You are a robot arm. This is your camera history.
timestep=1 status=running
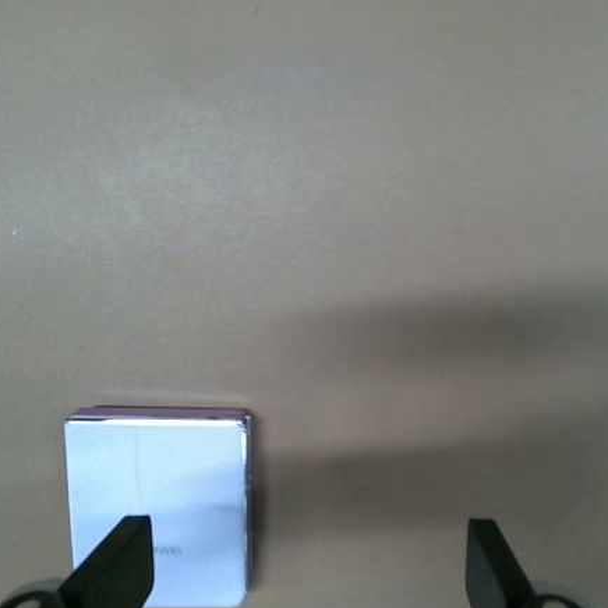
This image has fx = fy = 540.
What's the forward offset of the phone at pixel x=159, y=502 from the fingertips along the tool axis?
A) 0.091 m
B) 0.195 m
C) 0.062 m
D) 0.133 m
C
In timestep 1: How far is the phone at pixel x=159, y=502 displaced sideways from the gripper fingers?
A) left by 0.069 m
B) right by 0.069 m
A
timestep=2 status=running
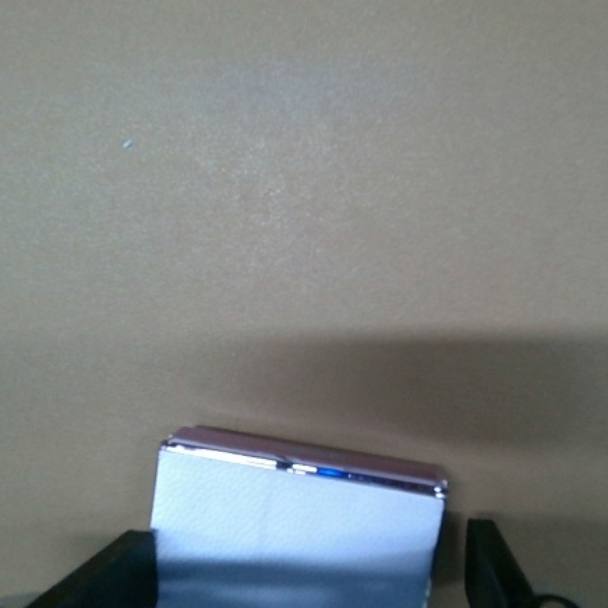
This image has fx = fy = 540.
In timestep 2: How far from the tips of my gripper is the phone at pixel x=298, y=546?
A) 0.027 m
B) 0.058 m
A
